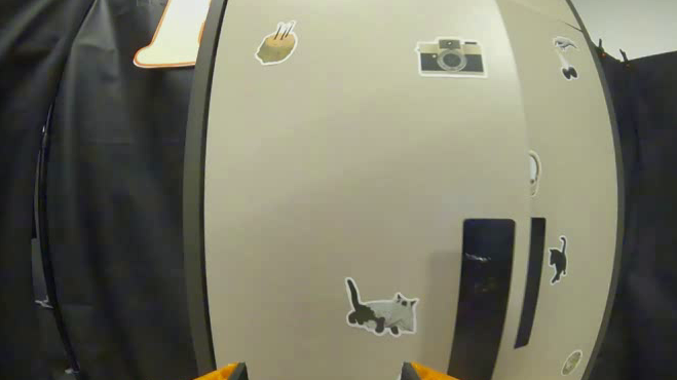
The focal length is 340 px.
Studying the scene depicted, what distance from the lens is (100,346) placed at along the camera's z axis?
469mm

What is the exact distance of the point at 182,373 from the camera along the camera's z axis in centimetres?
54.2

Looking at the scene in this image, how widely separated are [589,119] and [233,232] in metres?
0.41

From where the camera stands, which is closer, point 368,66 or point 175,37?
point 368,66

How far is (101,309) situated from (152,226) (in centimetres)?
23.0

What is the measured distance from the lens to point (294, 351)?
0.24 meters

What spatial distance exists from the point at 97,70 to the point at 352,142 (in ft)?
2.12

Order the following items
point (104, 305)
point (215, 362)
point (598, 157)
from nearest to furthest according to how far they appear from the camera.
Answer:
point (215, 362)
point (598, 157)
point (104, 305)

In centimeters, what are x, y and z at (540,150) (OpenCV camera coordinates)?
(20.3, -5.1, 28.5)

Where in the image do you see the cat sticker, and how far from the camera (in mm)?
(381, 309), 236 mm

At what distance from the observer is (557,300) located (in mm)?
275

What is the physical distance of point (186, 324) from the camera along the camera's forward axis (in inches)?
22.03

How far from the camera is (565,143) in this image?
29.0 cm

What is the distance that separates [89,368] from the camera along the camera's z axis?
1.464 feet

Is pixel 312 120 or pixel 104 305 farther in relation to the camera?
pixel 104 305

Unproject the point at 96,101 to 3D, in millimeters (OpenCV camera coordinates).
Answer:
(-490, -226, 520)

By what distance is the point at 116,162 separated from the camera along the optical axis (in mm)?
534

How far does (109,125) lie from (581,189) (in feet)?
2.53
